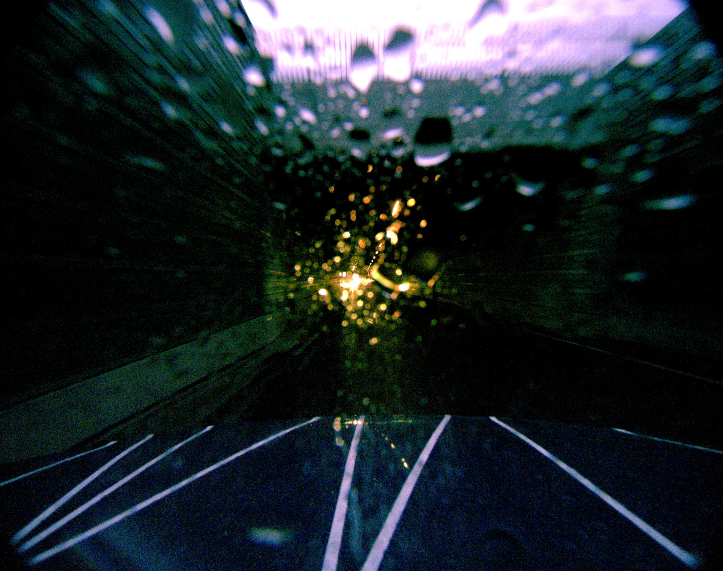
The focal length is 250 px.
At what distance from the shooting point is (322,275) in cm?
1676

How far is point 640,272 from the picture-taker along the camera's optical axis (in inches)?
214

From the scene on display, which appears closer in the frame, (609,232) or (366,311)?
(609,232)

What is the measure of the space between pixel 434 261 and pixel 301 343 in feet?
53.0

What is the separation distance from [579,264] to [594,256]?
48 cm

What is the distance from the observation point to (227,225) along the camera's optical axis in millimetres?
4573

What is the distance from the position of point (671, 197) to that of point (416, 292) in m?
23.6

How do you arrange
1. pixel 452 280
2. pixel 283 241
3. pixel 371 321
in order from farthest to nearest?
pixel 452 280, pixel 371 321, pixel 283 241

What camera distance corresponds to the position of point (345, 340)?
7.63m

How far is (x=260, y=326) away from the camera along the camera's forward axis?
592 cm

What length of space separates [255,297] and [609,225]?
26.9ft

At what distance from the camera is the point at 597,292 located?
20.0 ft

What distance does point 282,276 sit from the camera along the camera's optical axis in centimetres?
831

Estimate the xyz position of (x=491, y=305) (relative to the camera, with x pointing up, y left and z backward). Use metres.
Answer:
(-0.74, -5.70, -11.21)

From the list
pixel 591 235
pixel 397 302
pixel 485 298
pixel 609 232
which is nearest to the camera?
pixel 609 232

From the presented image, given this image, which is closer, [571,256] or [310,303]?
[571,256]

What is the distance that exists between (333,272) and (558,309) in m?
17.7

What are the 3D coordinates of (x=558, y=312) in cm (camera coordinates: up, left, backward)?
(-73, -577, -751)

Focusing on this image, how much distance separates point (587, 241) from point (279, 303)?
8524 millimetres

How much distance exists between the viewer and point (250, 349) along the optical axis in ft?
17.7

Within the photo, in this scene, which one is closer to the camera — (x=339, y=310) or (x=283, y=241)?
(x=283, y=241)

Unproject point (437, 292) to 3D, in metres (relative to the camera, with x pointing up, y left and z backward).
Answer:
(-0.31, -6.07, -20.56)

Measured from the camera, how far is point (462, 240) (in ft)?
48.7
